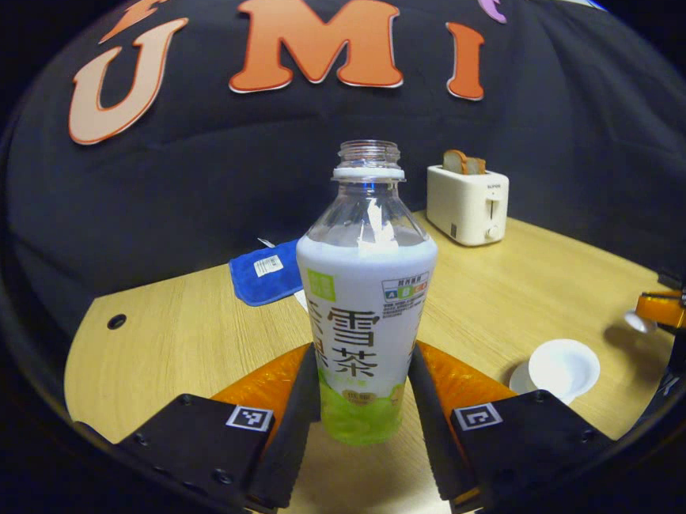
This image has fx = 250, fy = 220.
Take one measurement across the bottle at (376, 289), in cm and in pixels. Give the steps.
Actual span ≈ 4.9 cm
Edges: (307, 301), (430, 281)
Apparent span = √((430 - 307)² + (301 - 281)²) = 125 px
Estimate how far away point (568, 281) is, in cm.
35.8
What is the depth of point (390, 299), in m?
0.087
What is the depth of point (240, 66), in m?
0.327
